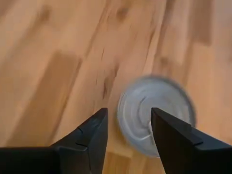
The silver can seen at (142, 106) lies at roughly 16.8 centimetres from the camera.
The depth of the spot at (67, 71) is 19.9 centimetres.
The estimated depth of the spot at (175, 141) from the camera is 7.1 centimetres.
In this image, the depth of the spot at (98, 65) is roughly 20.8 centimetres.
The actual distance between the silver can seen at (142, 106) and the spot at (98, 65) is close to 8.2 centimetres.
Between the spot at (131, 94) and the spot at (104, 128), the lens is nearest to the spot at (104, 128).
